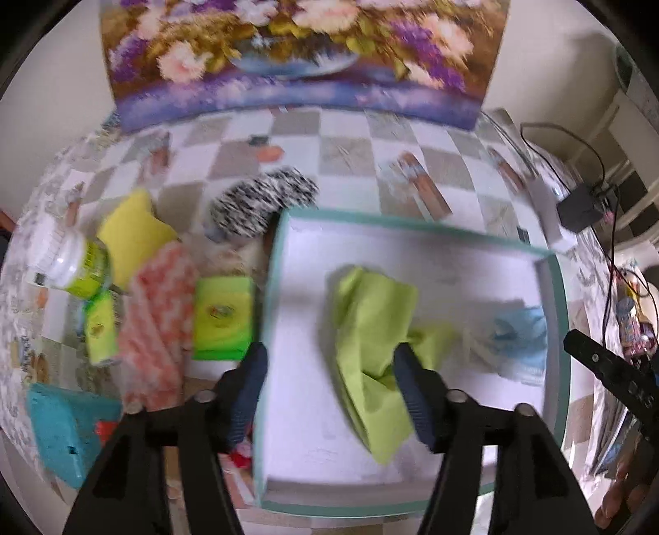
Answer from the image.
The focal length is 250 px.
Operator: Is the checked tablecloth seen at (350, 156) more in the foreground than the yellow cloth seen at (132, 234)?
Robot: no
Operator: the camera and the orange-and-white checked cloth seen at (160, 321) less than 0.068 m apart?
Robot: no
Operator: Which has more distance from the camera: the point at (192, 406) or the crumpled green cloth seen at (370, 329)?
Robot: the crumpled green cloth seen at (370, 329)
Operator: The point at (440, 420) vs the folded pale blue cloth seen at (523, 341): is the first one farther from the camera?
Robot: no
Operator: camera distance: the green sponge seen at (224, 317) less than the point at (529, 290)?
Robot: yes
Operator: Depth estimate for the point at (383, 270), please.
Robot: approx. 0.209 m
